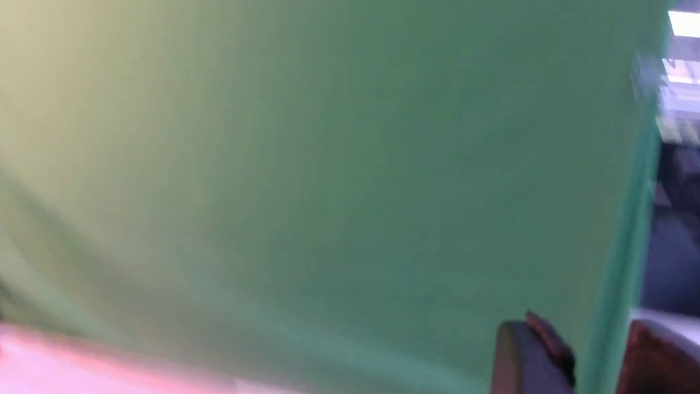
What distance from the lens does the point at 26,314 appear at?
97.9 cm

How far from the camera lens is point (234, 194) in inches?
32.19

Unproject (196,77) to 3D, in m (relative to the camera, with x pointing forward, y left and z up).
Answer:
(0.824, 0.204, 0.159)

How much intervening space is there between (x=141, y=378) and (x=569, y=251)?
22.58 inches

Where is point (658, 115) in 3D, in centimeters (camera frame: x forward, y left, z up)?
(66.5, -33.2, 8.8)

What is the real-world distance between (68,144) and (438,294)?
1.898 feet

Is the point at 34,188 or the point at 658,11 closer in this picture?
the point at 658,11

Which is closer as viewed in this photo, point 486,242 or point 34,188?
point 486,242

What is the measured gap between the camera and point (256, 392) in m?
0.81

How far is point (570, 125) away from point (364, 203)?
10.04 inches

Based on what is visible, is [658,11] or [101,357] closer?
[658,11]

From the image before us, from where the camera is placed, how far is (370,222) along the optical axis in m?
0.76

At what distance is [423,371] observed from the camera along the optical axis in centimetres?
75.7

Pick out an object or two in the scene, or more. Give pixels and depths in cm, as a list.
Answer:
- green cloth (281,152): 79.0 cm

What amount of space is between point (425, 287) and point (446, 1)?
1.114ft

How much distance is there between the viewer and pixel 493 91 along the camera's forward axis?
70.8 cm

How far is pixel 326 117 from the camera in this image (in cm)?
76.9

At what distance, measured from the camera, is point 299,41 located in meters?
0.77
